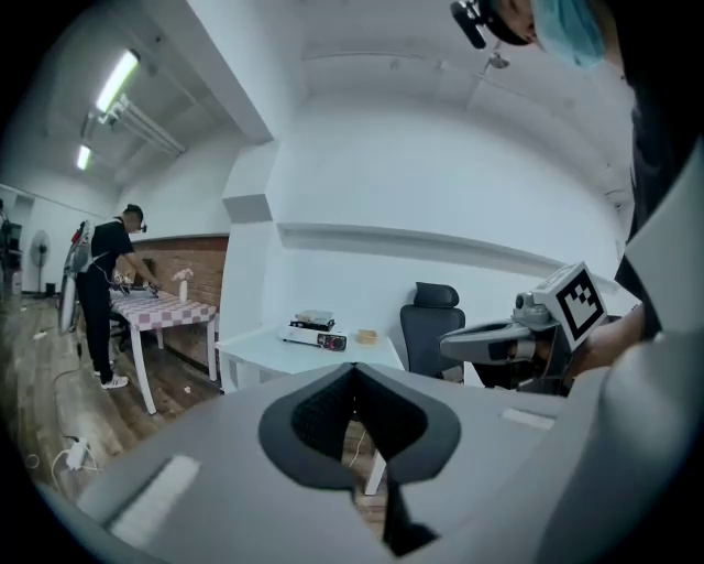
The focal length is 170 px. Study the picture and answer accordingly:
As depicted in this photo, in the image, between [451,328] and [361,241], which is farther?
[361,241]

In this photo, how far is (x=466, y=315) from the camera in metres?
1.081

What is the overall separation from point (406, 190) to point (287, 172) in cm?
90.1

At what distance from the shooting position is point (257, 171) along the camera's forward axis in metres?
0.957

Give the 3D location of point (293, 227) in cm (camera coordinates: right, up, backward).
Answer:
(-42.7, 40.5, -117.5)

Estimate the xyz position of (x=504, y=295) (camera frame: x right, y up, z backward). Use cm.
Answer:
(124.1, -11.5, -105.4)

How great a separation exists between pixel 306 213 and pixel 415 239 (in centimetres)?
80.4

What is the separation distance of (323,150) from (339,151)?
12.6 cm

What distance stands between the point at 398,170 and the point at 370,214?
428 mm

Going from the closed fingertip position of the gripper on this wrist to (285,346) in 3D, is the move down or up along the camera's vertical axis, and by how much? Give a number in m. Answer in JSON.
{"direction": "down", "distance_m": 0.244}

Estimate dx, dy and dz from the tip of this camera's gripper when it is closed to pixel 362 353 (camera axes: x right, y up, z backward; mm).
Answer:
(50, -284, -636)

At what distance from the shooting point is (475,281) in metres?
1.090

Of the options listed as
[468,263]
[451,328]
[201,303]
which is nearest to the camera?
[451,328]

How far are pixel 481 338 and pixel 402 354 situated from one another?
3.591 ft

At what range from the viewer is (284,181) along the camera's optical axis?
1098mm

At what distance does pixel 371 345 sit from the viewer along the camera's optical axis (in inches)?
34.26

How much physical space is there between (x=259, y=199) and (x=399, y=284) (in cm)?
113.2

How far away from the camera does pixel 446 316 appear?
0.999 meters

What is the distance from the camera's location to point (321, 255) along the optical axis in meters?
1.219

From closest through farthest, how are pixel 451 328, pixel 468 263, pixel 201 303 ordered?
pixel 451 328, pixel 468 263, pixel 201 303

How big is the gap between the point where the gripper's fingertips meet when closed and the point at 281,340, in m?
0.788

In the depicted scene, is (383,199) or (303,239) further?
(303,239)

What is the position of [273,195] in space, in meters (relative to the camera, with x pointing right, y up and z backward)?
(-0.534, 0.598, -1.020)

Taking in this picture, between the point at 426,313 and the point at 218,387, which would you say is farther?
the point at 218,387

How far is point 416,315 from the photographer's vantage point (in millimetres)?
973

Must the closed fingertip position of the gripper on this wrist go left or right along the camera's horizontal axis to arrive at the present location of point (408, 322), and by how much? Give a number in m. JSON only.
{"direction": "right", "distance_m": 0.343}

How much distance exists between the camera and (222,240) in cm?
133.2
